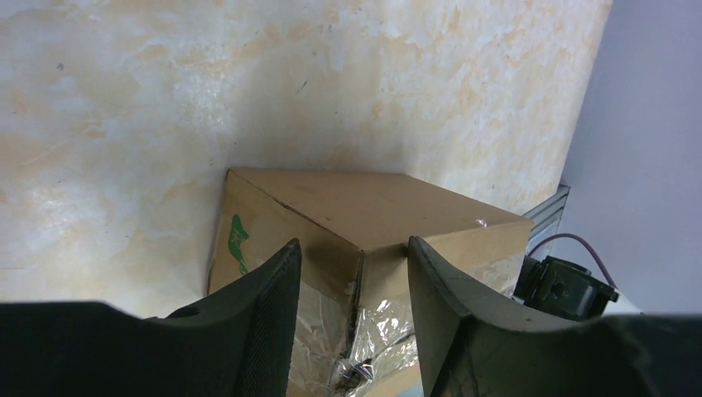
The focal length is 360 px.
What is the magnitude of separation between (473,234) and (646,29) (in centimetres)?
63.3

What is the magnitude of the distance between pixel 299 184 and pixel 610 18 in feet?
2.12

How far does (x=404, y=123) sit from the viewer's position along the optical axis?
30.8 centimetres

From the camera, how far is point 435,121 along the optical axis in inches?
13.30

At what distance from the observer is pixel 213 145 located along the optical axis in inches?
7.92

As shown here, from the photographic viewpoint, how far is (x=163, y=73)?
0.564ft

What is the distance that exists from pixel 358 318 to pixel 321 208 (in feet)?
0.18

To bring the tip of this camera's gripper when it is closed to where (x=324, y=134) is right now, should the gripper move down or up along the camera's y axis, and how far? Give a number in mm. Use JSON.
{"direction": "up", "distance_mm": 65}

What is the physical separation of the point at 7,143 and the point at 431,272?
0.17 meters

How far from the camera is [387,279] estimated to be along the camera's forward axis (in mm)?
146

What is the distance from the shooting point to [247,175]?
0.20 metres

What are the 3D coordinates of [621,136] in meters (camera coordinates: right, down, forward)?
(0.479, -0.113, 0.641)

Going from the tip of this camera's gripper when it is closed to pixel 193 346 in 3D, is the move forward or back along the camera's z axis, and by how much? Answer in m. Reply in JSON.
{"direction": "back", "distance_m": 0.100}

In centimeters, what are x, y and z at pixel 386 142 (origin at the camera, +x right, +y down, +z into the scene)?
(2.5, -4.7, 30.1)

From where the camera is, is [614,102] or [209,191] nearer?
[209,191]

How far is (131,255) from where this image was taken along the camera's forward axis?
190mm

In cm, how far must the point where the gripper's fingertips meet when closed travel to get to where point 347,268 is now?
1.5

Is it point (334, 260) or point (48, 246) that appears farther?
point (48, 246)

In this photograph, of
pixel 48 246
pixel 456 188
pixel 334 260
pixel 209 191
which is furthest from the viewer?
pixel 456 188

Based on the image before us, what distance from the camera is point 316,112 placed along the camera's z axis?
0.24 meters

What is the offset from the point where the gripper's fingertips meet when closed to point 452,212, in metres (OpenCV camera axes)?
(0.057, -0.011, 0.064)

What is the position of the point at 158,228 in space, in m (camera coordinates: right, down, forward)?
(-0.109, 0.017, 0.195)

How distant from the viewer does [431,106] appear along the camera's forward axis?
328 millimetres

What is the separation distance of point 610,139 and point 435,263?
2.339 ft

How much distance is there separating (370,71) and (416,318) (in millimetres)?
194

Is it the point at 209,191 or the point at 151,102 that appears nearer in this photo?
the point at 151,102

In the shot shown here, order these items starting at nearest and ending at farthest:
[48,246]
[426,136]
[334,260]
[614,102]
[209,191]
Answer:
[334,260], [48,246], [209,191], [426,136], [614,102]
